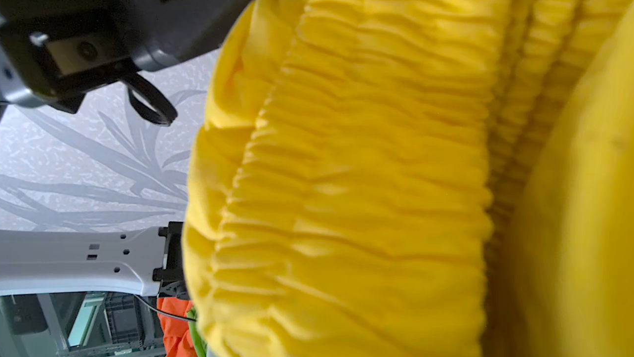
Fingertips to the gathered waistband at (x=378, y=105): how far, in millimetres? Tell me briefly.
The distance from the fingertips to the gathered waistband at (x=378, y=105) is 66 mm.

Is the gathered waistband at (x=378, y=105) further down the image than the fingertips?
No.

